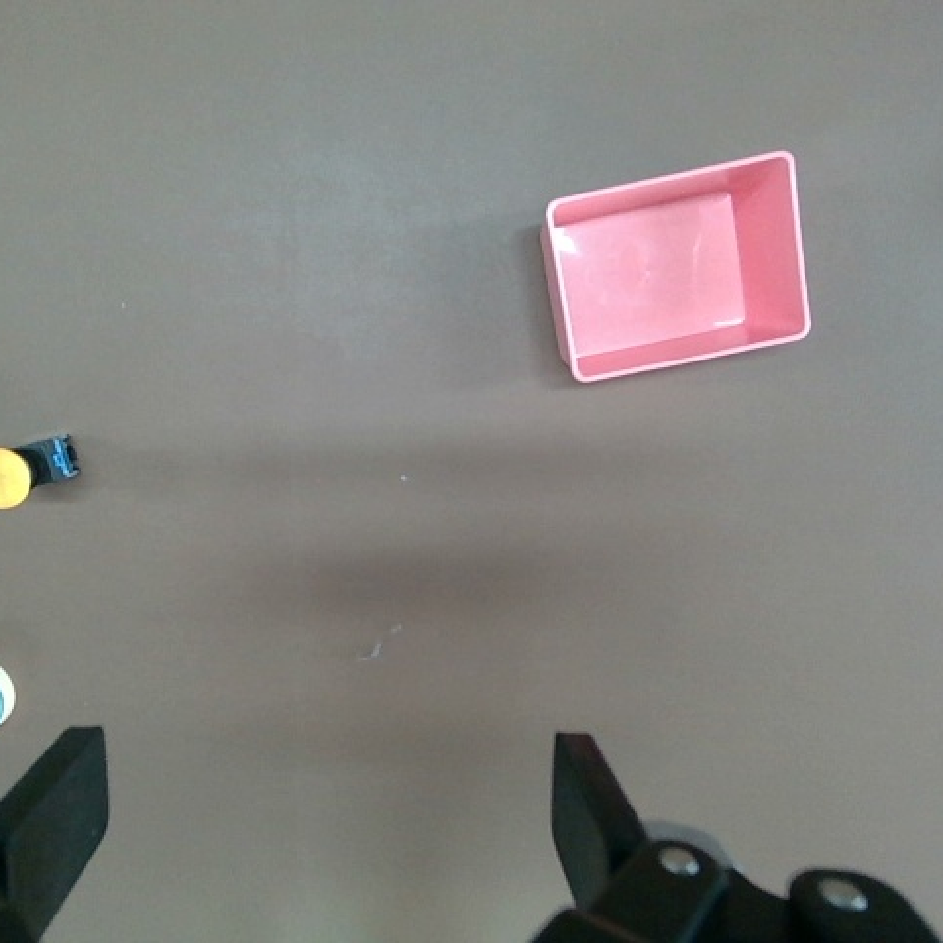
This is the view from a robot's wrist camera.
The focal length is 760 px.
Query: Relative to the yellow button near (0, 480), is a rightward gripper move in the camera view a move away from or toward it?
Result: away from
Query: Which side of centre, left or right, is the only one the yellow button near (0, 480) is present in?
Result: left
